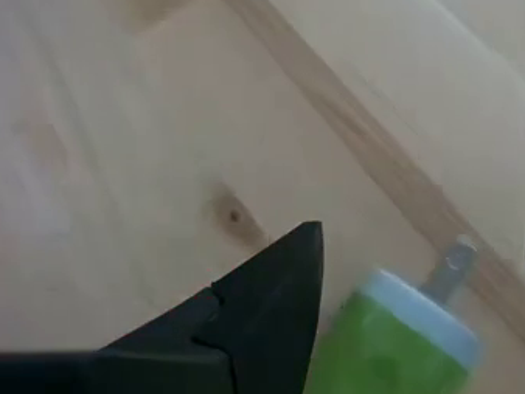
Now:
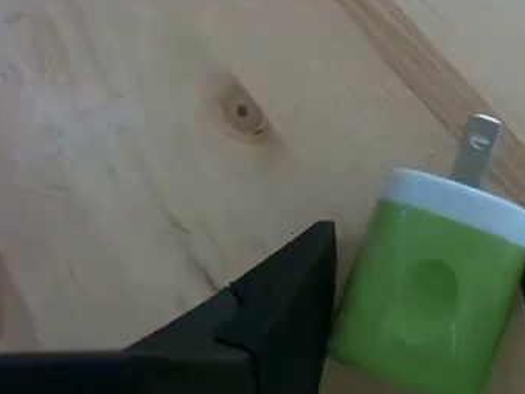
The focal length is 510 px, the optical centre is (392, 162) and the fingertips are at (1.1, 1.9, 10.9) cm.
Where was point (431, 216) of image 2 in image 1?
[394, 320]
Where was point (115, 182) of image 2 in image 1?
[113, 282]
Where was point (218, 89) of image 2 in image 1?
[213, 197]
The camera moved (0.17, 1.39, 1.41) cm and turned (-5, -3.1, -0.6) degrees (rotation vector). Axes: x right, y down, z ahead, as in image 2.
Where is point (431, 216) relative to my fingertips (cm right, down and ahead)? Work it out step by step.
In image 1: (394, 320)
Lens distortion: small
Without the rotation = (394, 320) rotated by (5, 3.1, 0.6) degrees = (420, 273)
Disparity in y = 273 - 216 = 57 px
Pixels from centre = 273 - 162 = 111 px
Depth = (focal length · move down - pixels from centre · move ahead) / disparity = (510 · 1.39 - 111 · 1.41) / 57 = (708.9 - 156.51) / 57 = 552.39 / 57 = 9.7 cm
Right of the camera = (x - centre x) · depth / focal length = (431 - 392) · 9.7 / 510 = 0.7 cm
Down from the camera = (y - centre y) · depth / focal length = (216 - 162) · 9.7 / 510 = 1.0 cm
From the fingertips = (right, down, depth) - fingertips = (0.7, 1.0, 9.7) - (1.1, 1.9, 10.9) = (-0.4, -0.9, -1.2) cm
Is that point where the fingertips would close? maybe
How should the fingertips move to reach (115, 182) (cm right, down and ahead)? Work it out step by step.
In image 1: (113, 282)
Lens distortion: small
Without the rotation = (113, 282) rotated by (5, 3.1, 0.6) degrees = (151, 231)
Disparity in y = 231 - 182 = 49 px
Pixels from centre = 231 - 162 = 69 px
Depth = (focal length · move down - pixels from centre · move ahead) / disparity = (510 · 1.39 - 69 · 1.41) / 49 = (708.9 - 97.29) / 49 = 611.61 / 49 = 12.5 cm
Right of the camera = (x - centre x) · depth / focal length = (115 - 392) · 12.5 / 510 = -6.8 cm
Down from the camera = (y - centre y) · depth / focal length = (182 - 162) · 12.5 / 510 = 0.5 cm
From the fingertips = (right, down, depth) - fingertips = (-6.8, 0.5, 12.5) - (1.1, 1.9, 10.9) = (-7.9, -1.4, 1.6) cm
Is that point where the fingertips would close? no
